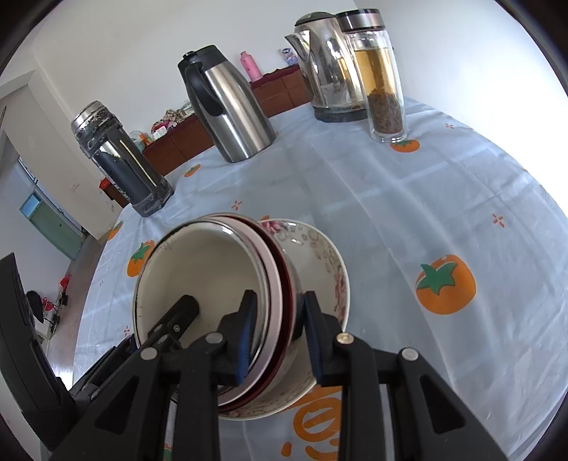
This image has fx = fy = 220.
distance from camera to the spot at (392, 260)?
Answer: 18.0 centimetres
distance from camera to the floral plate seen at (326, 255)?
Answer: 15.9 centimetres
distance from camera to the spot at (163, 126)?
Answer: 186.7 centimetres
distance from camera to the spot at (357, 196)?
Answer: 24.4 centimetres
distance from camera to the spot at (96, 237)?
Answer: 302.4 centimetres
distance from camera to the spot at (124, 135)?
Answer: 34.3 centimetres
